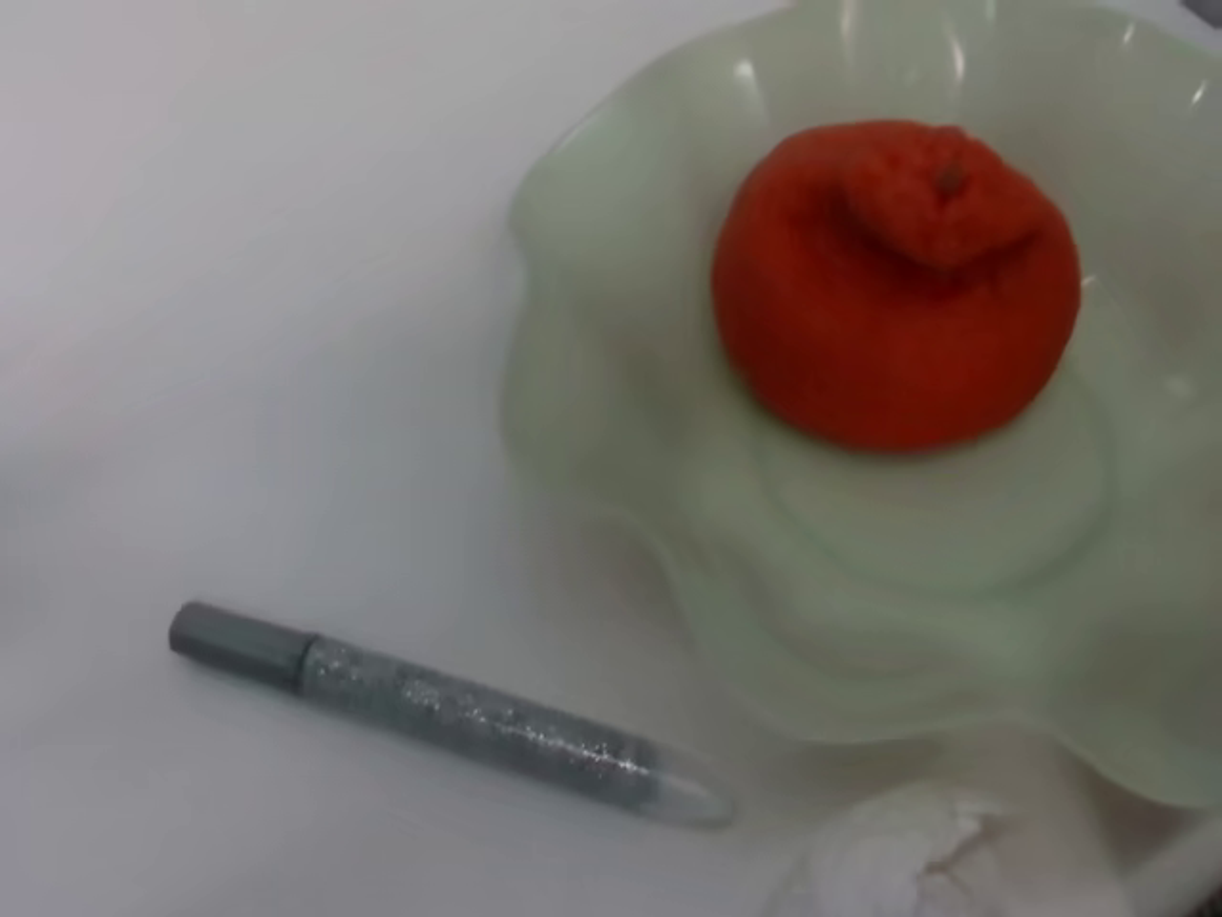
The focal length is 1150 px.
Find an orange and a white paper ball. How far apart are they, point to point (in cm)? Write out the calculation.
Orange: at (892, 285), depth ≈ 26.0 cm
White paper ball: at (900, 864), depth ≈ 23.8 cm
Gap in the image plane ≈ 12.2 cm
Depth gap = 26.0 − 23.8 = 2.2 cm
Distance = √(gap in the image plane² + depth gap²) = √(12.2² + 2.2²) = 12.4 cm
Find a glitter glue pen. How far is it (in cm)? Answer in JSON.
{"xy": [442, 707], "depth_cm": 24.6}
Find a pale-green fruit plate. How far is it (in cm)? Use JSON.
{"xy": [631, 383], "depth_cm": 28.2}
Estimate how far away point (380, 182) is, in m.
0.35
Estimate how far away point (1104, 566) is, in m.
0.27
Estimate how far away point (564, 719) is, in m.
0.24
